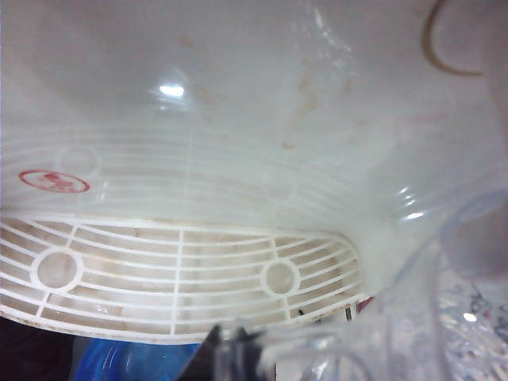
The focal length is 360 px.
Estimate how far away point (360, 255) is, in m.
0.225
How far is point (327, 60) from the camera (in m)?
0.079
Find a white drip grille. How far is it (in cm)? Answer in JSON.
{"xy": [183, 278], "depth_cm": 20.3}
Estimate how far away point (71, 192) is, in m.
0.164
